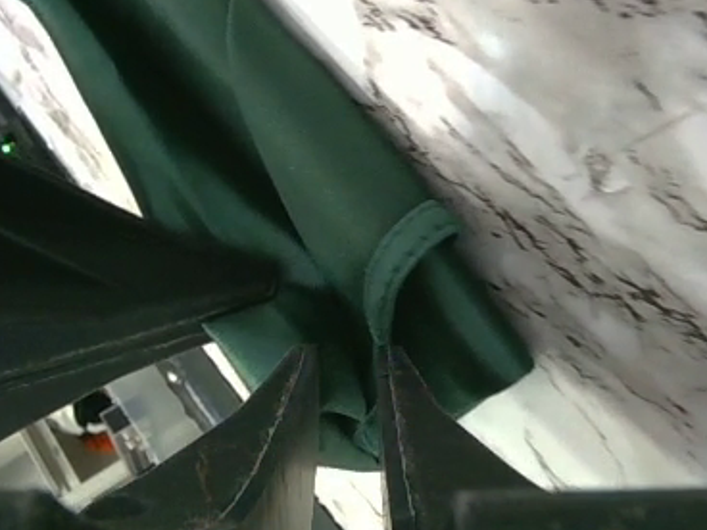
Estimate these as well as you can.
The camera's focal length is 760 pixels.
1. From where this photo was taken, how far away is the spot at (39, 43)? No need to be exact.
approx. 37 cm
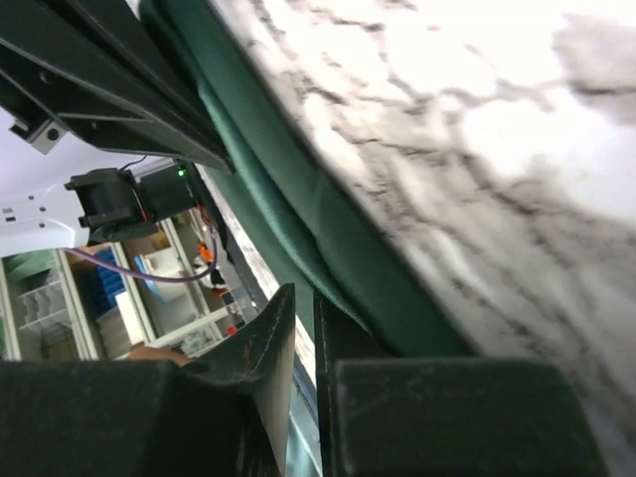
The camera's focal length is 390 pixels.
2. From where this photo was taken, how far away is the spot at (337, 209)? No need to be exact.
approx. 11 cm
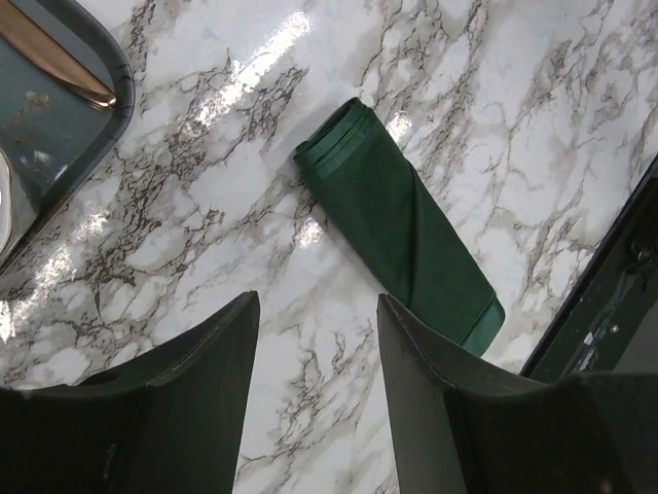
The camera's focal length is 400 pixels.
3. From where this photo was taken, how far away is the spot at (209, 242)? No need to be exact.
approx. 28 cm
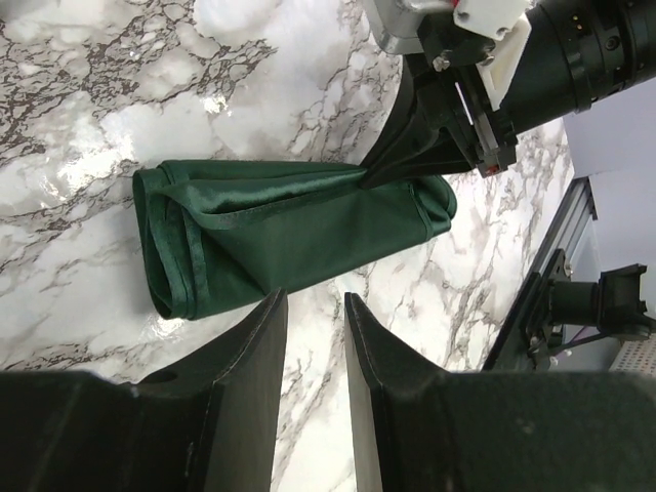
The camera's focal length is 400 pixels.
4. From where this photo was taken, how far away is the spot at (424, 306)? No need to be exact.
approx. 37 cm
